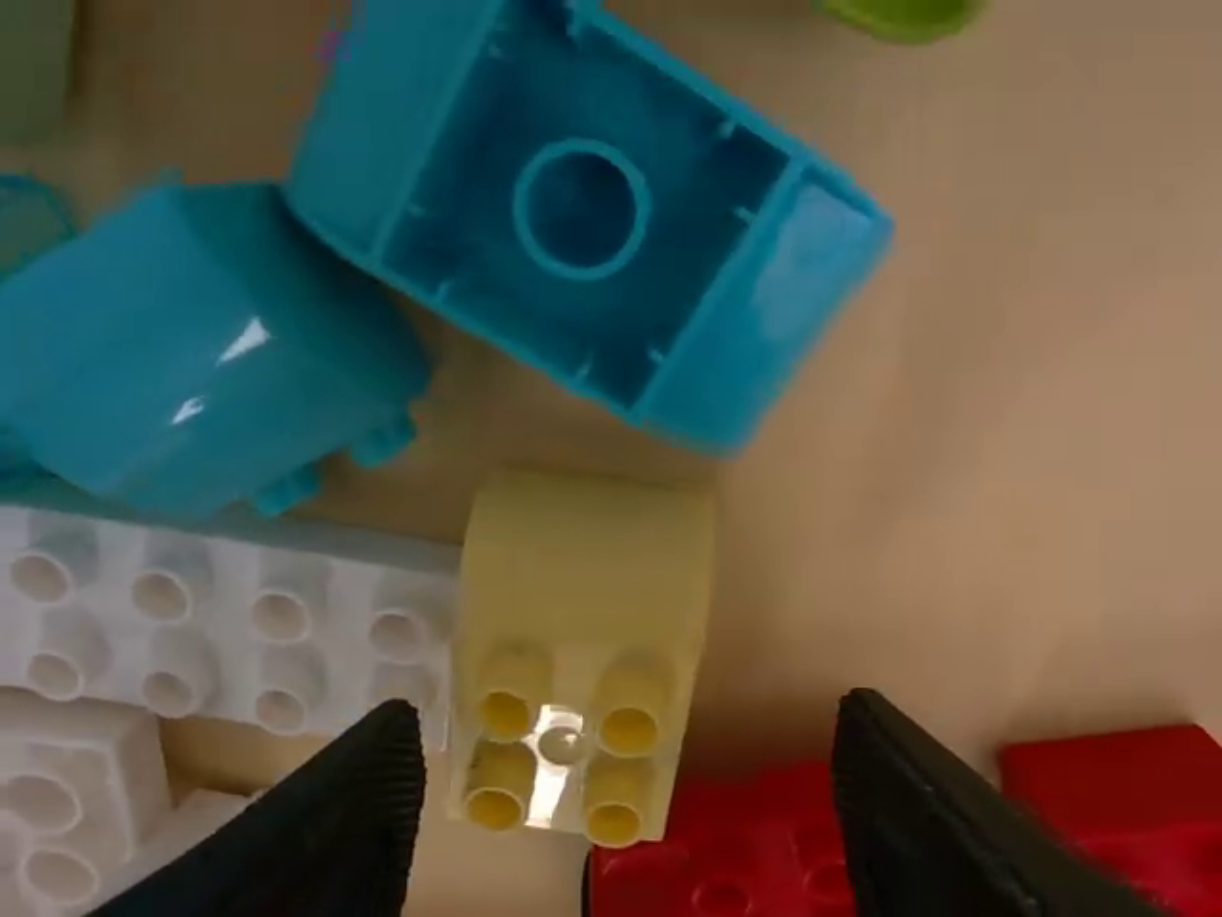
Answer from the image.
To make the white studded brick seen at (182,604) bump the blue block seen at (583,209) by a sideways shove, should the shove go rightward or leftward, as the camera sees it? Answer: Rightward
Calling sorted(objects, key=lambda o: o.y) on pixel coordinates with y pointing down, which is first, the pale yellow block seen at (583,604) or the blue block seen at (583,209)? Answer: The blue block
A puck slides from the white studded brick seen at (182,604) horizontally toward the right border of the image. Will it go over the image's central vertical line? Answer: Yes
